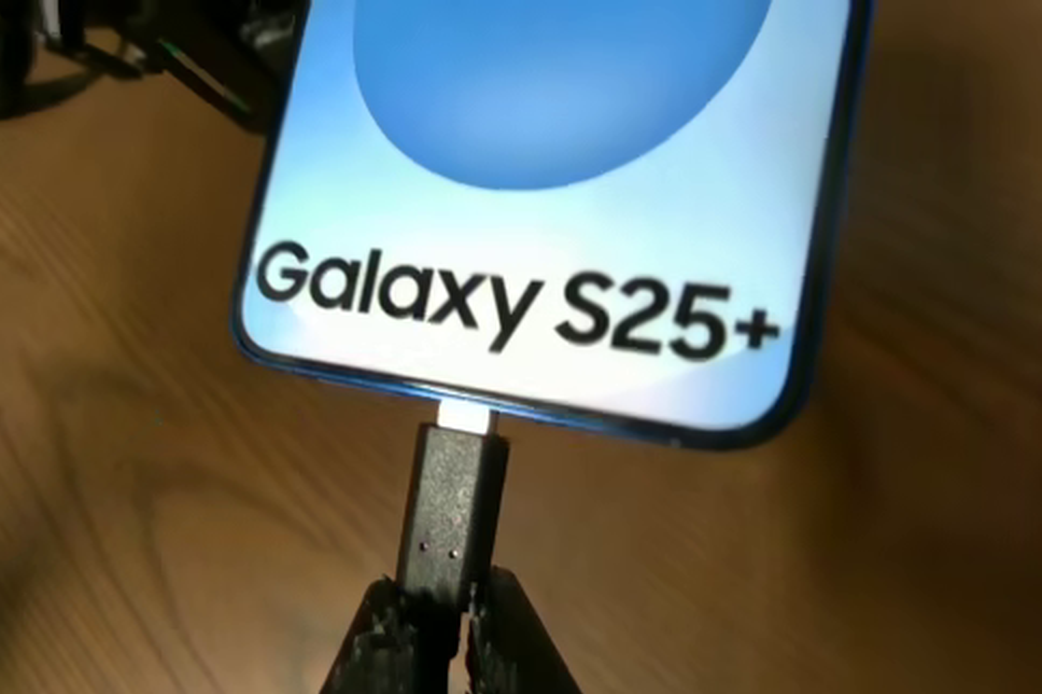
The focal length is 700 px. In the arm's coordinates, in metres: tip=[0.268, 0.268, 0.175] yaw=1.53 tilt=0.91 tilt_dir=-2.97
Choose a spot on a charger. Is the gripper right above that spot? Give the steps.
Charger: at (453, 501)
Spot straight below the gripper: (422, 641)
Offset right in the picture ≈ 0.007 m
Offset up in the picture ≈ 0.014 m
Picture right, in the arm's axes = (cos(yaw), sin(yaw)) = (cos(1.53), sin(1.53)) = (0.041, 0.999)
Picture up, in the arm's axes = (-sin(yaw), cos(yaw)) = (-0.999, 0.041)
Move = offset right × picture right + offset up × picture up = 0.007 × (0.041, 0.999) + 0.014 × (-0.999, 0.041) = (-0.014, 0.008) m
New position = tip + move = (0.268, 0.268) + (-0.014, 0.008) = (0.254, 0.276) m
Distance to move = √((-0.014)² + 0.008²) = 0.016 m
Lined up (within 0.02 m)? 0.016 < 0.02, so yes
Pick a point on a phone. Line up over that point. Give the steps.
Phone: at (539, 175)
Spot straight below the gripper: (422, 641)
Offset right in the picture ≈ 0.023 m
Offset up in the picture ≈ 0.044 m
Picture right, in the arm's axes = (cos(yaw), sin(yaw)) = (cos(1.53), sin(1.53)) = (0.041, 0.999)
Picture up, in the arm's axes = (-sin(yaw), cos(yaw)) = (-0.999, 0.041)
Move = offset right × picture right + offset up × picture up = 0.023 × (0.041, 0.999) + 0.044 × (-0.999, 0.041) = (-0.043, 0.025) m
New position = tip + move = (0.268, 0.268) + (-0.043, 0.025) = (0.225, 0.293) m
Distance to move = √((-0.043)² + 0.025²) = 0.050 m
Lined up to begin with (within 0.02 m)? 0.050 ≥ 0.02, so no
